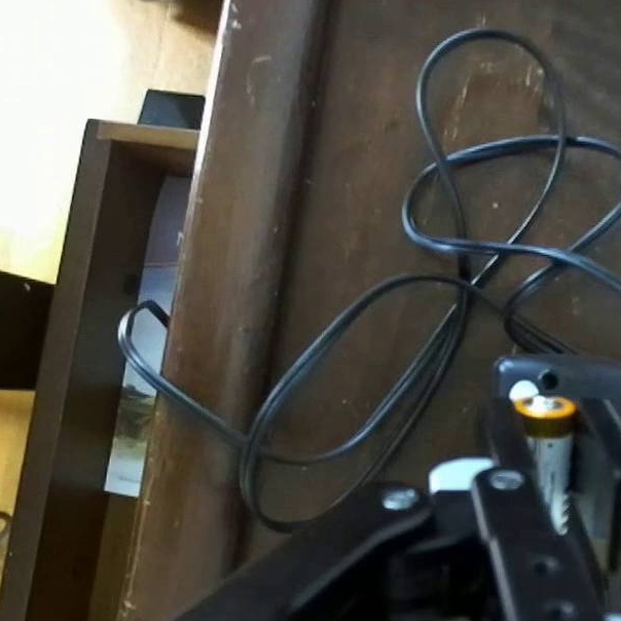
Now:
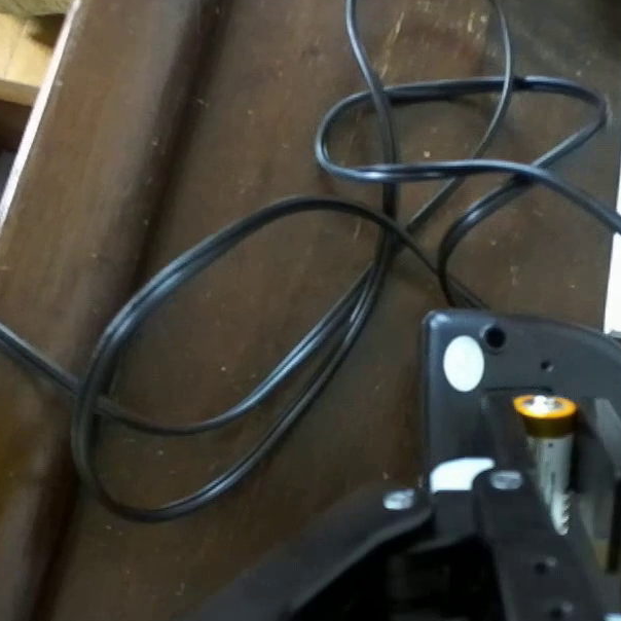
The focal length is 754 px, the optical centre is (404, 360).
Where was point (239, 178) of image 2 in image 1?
[343, 244]
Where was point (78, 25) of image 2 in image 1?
[209, 150]
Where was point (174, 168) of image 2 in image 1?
[293, 241]
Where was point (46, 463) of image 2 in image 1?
[227, 478]
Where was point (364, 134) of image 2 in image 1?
[441, 194]
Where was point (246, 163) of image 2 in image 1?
[348, 231]
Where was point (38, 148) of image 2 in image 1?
[191, 255]
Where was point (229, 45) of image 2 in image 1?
[326, 130]
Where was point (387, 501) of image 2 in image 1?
on the gripper
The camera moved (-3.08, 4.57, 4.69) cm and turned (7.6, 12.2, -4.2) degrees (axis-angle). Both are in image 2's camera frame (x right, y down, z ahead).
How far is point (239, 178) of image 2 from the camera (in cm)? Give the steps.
In image 1: (343, 244)
Lens distortion: small
With the camera's turn undone = (343, 244) rotated by (-7.6, -12.2, 4.2) degrees = (183, 332)
Shift in y = 332 - 178 = 154 px
Pixels from centre = 332 - 360 = -28 px
Depth = (focal length * move down - pixels from centre * move ahead) / shift = (754 * 4.57 - (-28) * 4.69) / 154 = (3445.78 - (-131.32)) / 154 = 3577.1 / 154 = 23.2 cm
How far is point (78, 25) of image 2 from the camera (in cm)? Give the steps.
In image 1: (209, 150)
Lens distortion: small
With the camera's turn undone = (209, 150) rotated by (-7.6, -12.2, 4.2) degrees = (47, 222)
Shift in y = 222 - 25 = 197 px
Pixels from centre = 222 - 360 = -138 px
Depth = (focal length * move down - pixels from centre * move ahead) / shift = (754 * 4.57 - (-138) * 4.69) / 197 = (3445.78 - (-647.22)) / 197 = 4093 / 197 = 20.8 cm
